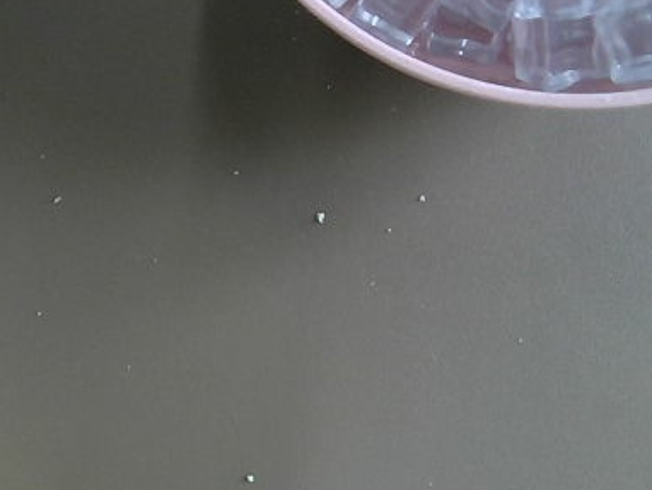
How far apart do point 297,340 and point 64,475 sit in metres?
0.104

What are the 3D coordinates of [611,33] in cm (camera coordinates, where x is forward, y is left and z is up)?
(20.6, -7.4, 5.5)

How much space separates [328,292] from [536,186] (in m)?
0.085

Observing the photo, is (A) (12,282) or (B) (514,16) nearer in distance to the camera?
(B) (514,16)

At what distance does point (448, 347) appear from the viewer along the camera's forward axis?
29.4 cm

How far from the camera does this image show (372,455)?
0.295m

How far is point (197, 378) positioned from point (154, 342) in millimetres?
21

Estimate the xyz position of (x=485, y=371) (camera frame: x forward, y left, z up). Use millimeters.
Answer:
(293, -59, -47)

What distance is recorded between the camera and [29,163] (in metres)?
0.297

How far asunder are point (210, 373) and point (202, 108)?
100 millimetres

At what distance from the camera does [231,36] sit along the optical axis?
29.4cm

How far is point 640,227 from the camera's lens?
0.290 metres

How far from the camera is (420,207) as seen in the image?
11.53 inches

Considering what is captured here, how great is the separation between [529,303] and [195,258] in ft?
0.410

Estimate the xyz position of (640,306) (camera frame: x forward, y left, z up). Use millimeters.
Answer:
(291, -114, -22)

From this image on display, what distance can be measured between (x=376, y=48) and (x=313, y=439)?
0.160m

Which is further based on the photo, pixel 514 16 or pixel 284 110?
pixel 284 110

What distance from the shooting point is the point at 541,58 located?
0.748 ft

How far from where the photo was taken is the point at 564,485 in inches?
11.53

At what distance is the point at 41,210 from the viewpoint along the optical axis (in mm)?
297
